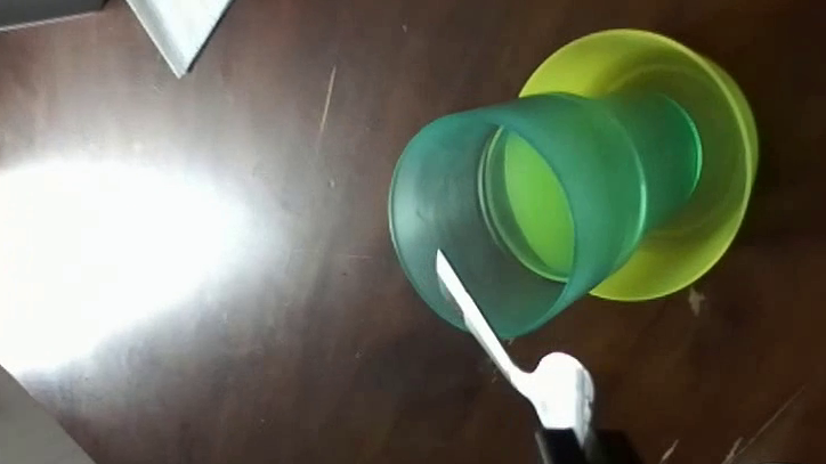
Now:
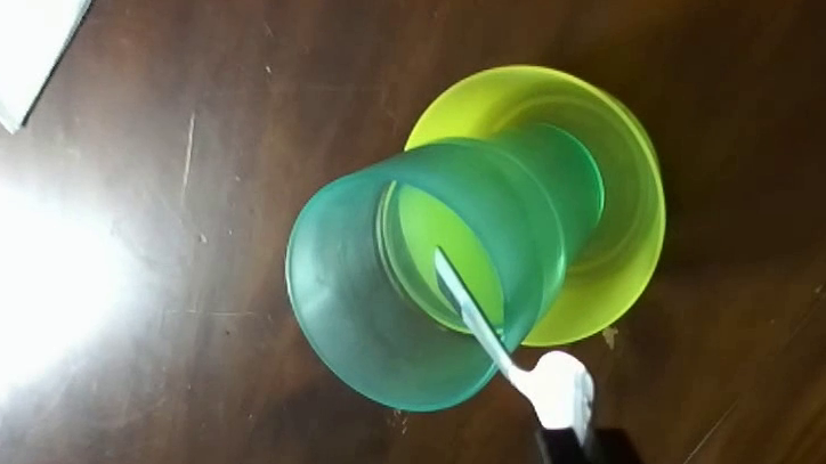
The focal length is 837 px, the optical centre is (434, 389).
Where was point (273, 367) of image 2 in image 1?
[382, 309]
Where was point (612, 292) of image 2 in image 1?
[695, 255]
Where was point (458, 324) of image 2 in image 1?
[548, 273]
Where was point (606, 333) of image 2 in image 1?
[691, 297]
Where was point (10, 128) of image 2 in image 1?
[177, 72]
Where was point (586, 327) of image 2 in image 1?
[667, 286]
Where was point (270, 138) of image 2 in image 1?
[400, 93]
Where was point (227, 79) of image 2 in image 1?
[367, 35]
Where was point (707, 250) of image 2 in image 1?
[798, 223]
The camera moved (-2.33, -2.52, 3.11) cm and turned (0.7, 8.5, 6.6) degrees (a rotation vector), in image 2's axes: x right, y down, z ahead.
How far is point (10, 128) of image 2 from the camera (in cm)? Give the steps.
Same point in image 1: (177, 72)
Lens distortion: small
Without the rotation = (177, 72) rotated by (-0.7, -8.5, -6.6) degrees = (-2, 105)
Parallax in y = 105 - 128 = -23 px
Pixels from centre = 105 - 389 = -284 px
Depth = (focal length * move down - pixels from centre * move ahead) / parallax = (837 * (-2.52) - (-284) * 3.11) / (-23) = (-2109.24 - (-883.24)) / (-23) = -1226 / (-23) = 53.3 cm
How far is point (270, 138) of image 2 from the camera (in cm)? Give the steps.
Same point in image 1: (400, 93)
Lens distortion: small
Without the rotation = (400, 93) rotated by (-0.7, -8.5, -6.6) degrees = (241, 112)
Parallax in x = 241 - 270 = -29 px
Pixels from centre = 241 - 434 = -193 px
Depth = (focal length * move right - pixels from centre * move ahead) / parallax = (837 * (-2.33) - (-193) * 3.11) / (-29) = (-1950.21 - (-600.23)) / (-29) = -1349.98 / (-29) = 46.6 cm
